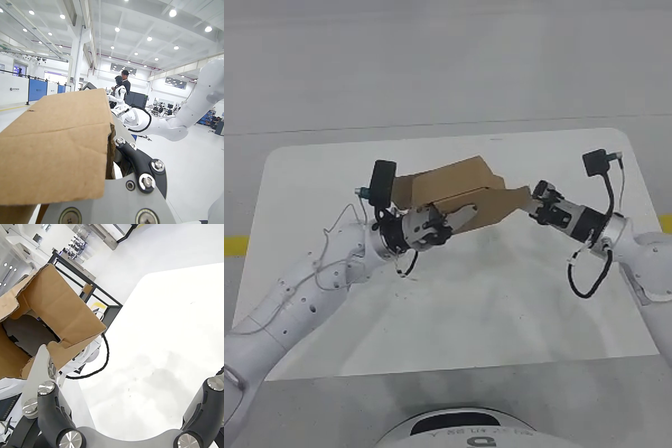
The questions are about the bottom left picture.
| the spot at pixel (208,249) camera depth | 1454 mm |
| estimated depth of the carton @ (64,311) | 160 mm |
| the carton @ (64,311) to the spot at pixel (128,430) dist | 361 mm |
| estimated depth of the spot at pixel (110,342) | 716 mm |
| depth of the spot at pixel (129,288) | 2470 mm |
